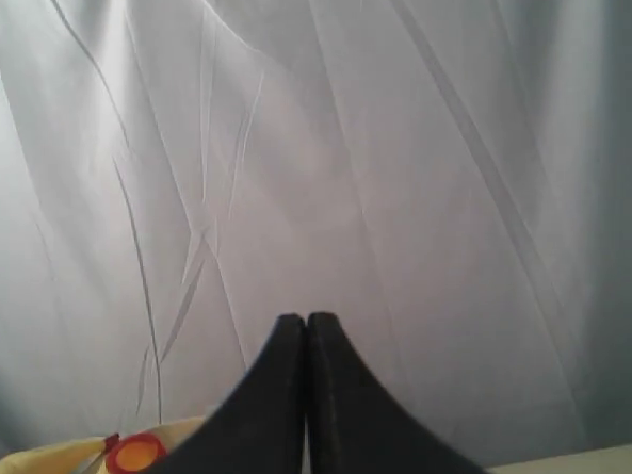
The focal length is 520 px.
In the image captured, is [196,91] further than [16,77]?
No

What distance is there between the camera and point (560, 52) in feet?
2.371

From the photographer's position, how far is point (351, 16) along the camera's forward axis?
0.761 m

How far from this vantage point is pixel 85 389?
916 millimetres

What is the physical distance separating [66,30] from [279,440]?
949mm

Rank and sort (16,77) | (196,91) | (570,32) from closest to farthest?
(570,32) < (196,91) < (16,77)

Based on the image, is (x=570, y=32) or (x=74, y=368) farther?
(x=74, y=368)

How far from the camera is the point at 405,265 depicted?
0.791 m

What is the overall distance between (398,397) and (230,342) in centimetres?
27.5

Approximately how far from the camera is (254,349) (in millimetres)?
850

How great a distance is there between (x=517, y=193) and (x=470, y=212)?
0.229 ft

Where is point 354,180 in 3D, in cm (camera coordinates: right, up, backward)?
(5.8, 8.5, -78.9)

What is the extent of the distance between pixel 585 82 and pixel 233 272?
1.895ft

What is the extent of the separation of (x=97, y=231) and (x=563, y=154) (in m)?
0.729

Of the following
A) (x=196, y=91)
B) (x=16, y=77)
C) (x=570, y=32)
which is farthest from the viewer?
(x=16, y=77)

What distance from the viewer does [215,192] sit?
0.828m

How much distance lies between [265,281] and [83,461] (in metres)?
0.338

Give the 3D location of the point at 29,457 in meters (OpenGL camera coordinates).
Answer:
(-0.308, -0.237, -0.576)

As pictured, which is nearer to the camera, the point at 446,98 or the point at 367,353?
the point at 446,98

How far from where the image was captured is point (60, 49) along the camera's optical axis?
2.802ft

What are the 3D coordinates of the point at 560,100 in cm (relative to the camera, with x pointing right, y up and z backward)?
(33.8, 19.0, -73.2)

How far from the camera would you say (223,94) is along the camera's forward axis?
2.653 feet

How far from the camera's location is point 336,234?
0.803m
